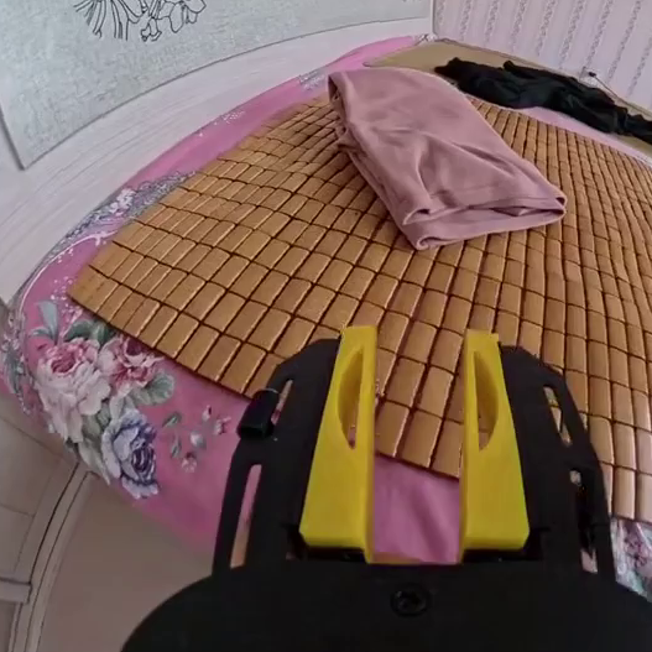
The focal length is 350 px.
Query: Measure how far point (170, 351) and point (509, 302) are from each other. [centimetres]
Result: 30.9 centimetres
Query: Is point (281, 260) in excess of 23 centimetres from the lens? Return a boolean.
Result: True
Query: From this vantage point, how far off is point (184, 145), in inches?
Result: 19.7 inches
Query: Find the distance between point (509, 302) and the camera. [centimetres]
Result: 30.0 centimetres
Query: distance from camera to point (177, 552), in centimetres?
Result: 20.6 centimetres
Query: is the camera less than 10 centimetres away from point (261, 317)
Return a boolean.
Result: False
